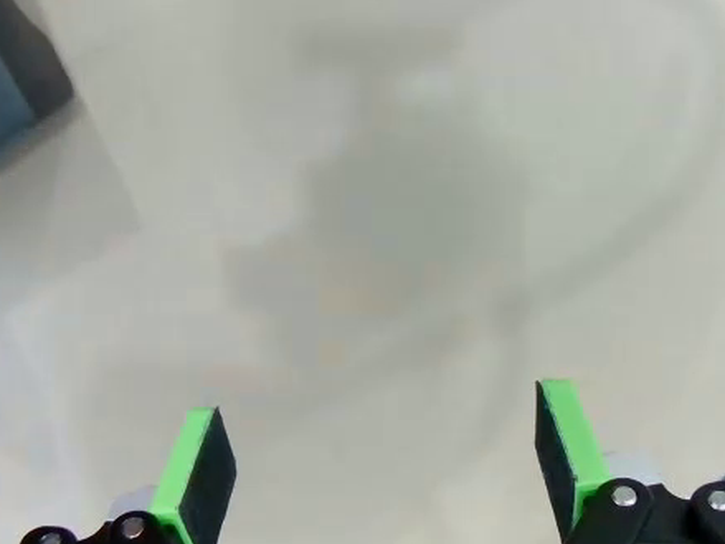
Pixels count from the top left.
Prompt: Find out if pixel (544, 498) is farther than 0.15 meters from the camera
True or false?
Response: True

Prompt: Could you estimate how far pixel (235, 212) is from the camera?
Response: Approximately 0.31 meters

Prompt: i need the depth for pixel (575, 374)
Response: Approximately 0.34 meters

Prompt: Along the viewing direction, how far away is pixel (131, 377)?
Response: Approximately 0.33 meters

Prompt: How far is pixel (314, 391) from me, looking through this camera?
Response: Approximately 0.33 meters

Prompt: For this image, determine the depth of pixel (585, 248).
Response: Approximately 0.32 meters

